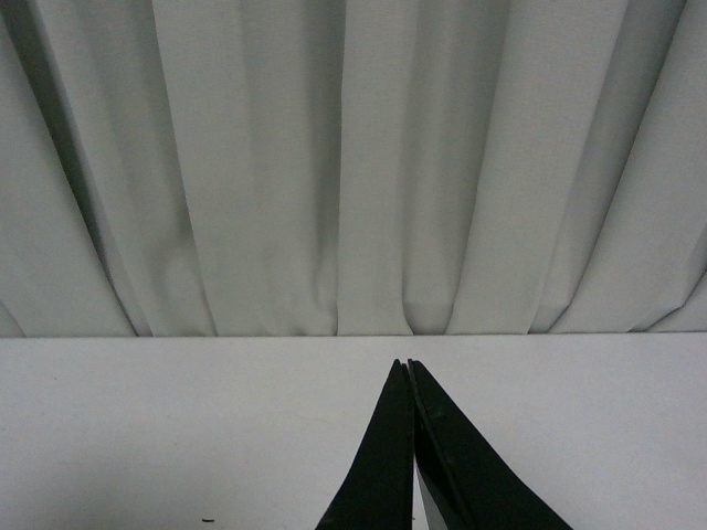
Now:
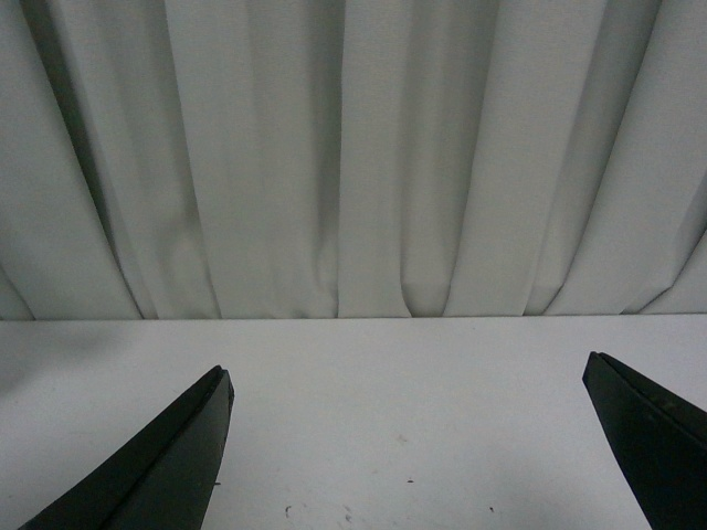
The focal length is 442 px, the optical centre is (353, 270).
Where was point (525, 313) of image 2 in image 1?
[530, 331]
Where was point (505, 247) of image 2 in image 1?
[511, 266]
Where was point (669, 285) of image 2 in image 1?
[681, 303]
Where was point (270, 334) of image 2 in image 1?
[267, 352]
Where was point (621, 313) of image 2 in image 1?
[629, 331]
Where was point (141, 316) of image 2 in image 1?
[136, 333]
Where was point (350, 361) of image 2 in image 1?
[350, 383]
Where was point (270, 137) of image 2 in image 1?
[265, 154]
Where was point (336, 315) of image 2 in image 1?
[335, 332]
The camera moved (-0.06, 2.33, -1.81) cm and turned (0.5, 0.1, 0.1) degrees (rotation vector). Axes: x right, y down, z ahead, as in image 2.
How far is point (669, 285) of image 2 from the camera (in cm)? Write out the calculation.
Match in image 1: (681, 303)
Lens distortion: small
With the camera's turn undone = (681, 303) rotated by (-0.5, -0.1, -0.1) degrees = (680, 306)
Disparity in y = 306 − 285 = 21 px
Pixels from centre = 306 − 270 = 36 px
Depth = (focal length × move down − pixels from centre × move ahead) ÷ disparity = (442 × 2.33 − 36 × (-1.81)) ÷ 21 = (1029.86 − (-65.16)) ÷ 21 = 1095.02 ÷ 21 = 52.1 cm
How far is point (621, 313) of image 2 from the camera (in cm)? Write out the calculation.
Match in image 1: (629, 331)
Lens distortion: small
With the camera's turn undone = (629, 331) rotated by (-0.5, -0.1, -0.1) degrees = (628, 334)
Disparity in y = 334 − 313 = 21 px
Pixels from centre = 334 − 270 = 64 px
Depth = (focal length × move down − pixels from centre × move ahead) ÷ disparity = (442 × 2.33 − 64 × (-1.81)) ÷ 21 = (1029.86 − (-115.84)) ÷ 21 = 1145.7 ÷ 21 = 54.6 cm
